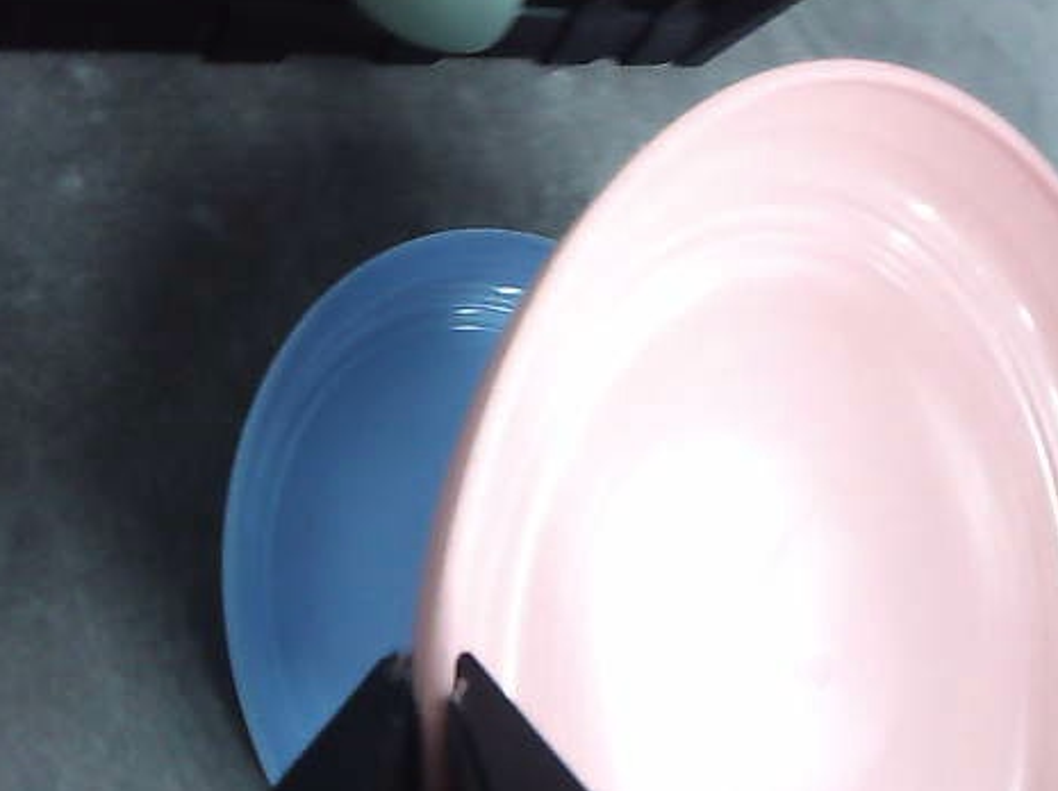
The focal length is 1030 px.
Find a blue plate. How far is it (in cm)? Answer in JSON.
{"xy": [362, 396], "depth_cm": 27.7}
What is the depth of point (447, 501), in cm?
11.8
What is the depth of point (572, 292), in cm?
13.9
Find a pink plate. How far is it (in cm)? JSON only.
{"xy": [788, 544], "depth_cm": 18.1}
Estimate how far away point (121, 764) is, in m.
0.23
